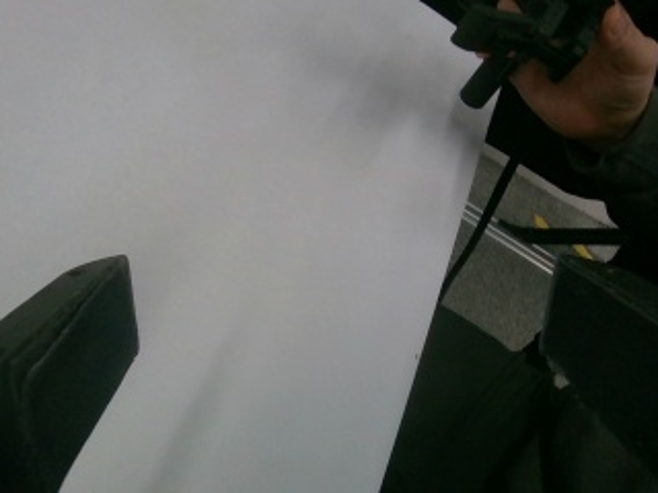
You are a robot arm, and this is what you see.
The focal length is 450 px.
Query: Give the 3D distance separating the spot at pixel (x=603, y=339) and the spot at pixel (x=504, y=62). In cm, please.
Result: The distance from the spot at pixel (x=603, y=339) to the spot at pixel (x=504, y=62) is 31.6 cm.
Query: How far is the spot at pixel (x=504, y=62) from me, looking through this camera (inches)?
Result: The distance between the lens and the spot at pixel (x=504, y=62) is 13.5 in.
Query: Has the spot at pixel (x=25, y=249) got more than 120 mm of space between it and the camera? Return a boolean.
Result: True
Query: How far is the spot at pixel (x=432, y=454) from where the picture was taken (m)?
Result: The range from the camera to the spot at pixel (x=432, y=454) is 0.386 m.
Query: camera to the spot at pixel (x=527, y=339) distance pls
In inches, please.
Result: From where the picture was taken, the spot at pixel (x=527, y=339) is about 49.6 in away.
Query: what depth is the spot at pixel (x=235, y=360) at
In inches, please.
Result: Along the camera's viewing axis, the spot at pixel (x=235, y=360) is 8.7 in out.
